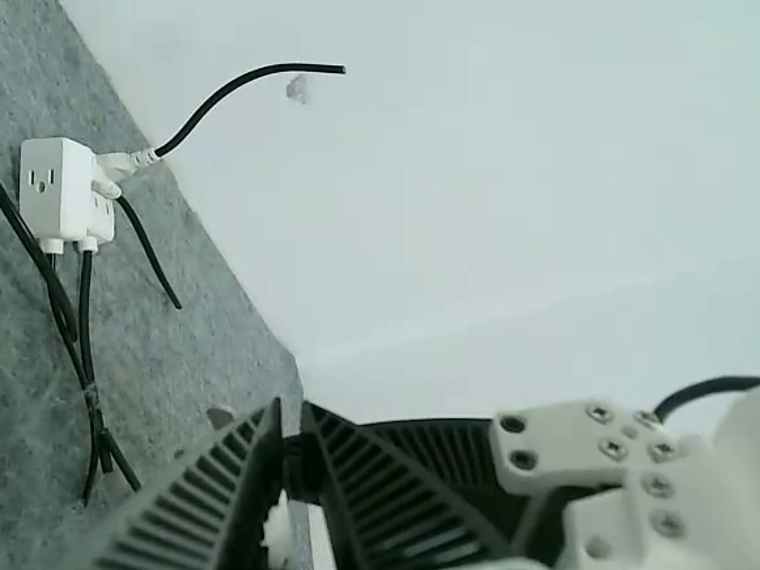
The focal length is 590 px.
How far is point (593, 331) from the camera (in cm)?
71.8
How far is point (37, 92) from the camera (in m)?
0.35
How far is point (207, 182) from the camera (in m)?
0.53
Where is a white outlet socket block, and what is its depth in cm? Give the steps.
Location: (60, 208)
Endpoints: (59, 138), (69, 240)
Span in the image = √((69 − 59)² + (240 − 138)²) = 102 px
Physical span ≈ 5.1 cm
Distance from the camera = focal length × physical span / span in the image = 590 × 5.1 / 102 = 29.5 cm
